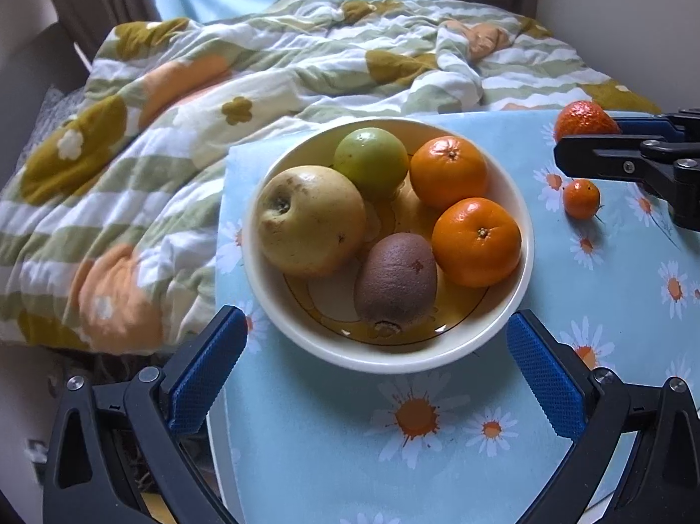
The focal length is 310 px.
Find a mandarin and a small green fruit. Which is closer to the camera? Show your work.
Mandarin: at (476, 241), depth ~ 17.4 cm
Small green fruit: at (370, 155), depth ~ 20.8 cm
Comparison: 17.4 < 20.8
Answer: mandarin
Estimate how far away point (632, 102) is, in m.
0.507
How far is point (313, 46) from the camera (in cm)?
68.8
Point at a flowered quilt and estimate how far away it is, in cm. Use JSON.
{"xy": [134, 171], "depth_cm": 46.3}
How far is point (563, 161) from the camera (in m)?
0.116
